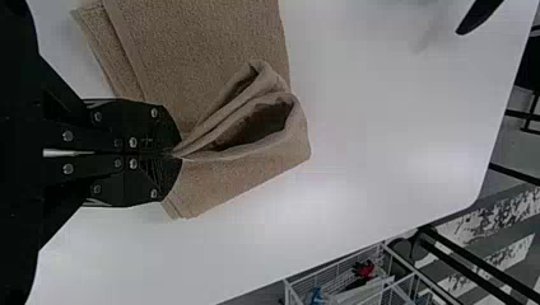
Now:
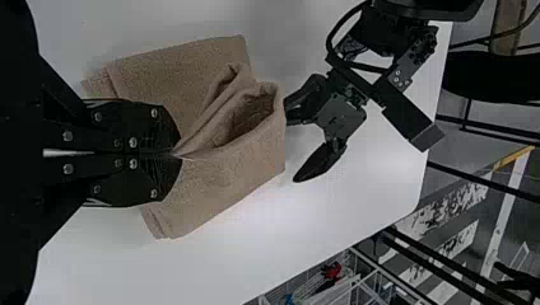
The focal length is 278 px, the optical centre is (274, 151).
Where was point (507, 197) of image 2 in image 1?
out of view
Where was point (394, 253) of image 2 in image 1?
[432, 259]
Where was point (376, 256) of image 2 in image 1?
[412, 259]
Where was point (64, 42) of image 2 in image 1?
out of view
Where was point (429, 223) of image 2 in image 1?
[475, 230]
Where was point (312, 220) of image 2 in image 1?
[356, 198]
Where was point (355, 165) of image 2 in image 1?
[410, 140]
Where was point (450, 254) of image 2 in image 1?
[497, 268]
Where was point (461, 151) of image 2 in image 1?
[520, 155]
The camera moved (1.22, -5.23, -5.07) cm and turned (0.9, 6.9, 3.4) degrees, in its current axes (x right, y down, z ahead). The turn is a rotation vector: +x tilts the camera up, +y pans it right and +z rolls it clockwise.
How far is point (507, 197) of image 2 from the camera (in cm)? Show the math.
Match in image 1: out of view, so can't triangulate
Depth by eye ≈ 434.0 cm
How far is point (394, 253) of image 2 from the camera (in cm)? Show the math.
Match in image 1: (432, 259)
Lens distortion: small
Without the rotation = (432, 259) rotated by (-0.9, -6.9, -3.4) degrees = (397, 249)
Parallax in y = 249 − 253 = -4 px, too small to triangulate
Depth by eye ≈ 259.6 cm
